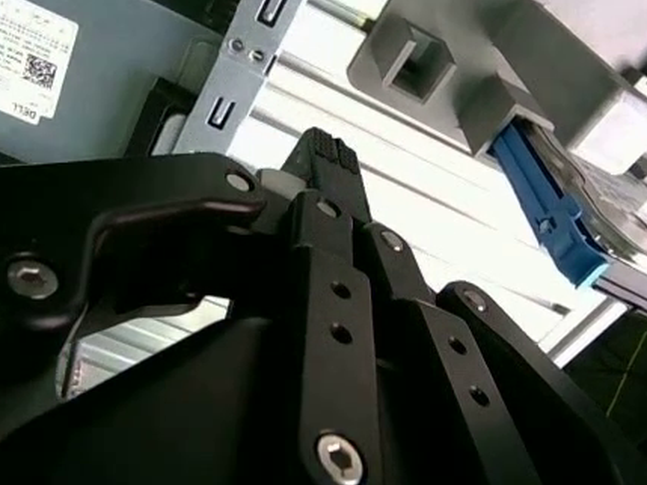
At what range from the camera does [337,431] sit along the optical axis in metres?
0.07

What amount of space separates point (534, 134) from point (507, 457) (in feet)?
0.89

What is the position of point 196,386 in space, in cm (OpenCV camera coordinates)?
(-1.6, 1.8, 7.5)

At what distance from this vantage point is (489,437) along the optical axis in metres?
0.08

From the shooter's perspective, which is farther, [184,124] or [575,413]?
[184,124]

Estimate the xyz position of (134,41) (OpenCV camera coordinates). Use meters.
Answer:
(-0.061, -0.066, 0.187)

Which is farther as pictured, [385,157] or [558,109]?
[385,157]

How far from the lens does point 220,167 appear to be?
0.375ft

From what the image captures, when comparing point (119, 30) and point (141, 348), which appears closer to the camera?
point (119, 30)

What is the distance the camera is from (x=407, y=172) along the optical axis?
0.40 metres

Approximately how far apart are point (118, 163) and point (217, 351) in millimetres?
39

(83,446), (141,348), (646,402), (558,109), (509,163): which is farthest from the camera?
(646,402)

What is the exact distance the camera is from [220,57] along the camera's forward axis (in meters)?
0.18

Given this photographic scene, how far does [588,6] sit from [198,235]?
30.8cm

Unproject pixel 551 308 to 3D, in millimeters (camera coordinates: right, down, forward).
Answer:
(174, 50, 474)

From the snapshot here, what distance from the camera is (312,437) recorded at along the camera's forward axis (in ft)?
0.22

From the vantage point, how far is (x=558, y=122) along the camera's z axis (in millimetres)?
239

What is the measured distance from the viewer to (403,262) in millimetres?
124

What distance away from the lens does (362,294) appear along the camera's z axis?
0.10 metres

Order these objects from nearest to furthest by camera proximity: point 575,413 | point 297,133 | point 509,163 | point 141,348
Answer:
point 575,413 < point 509,163 < point 297,133 < point 141,348

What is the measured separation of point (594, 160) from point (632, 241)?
4.7 cm

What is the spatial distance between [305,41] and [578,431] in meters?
0.29

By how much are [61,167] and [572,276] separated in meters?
0.21
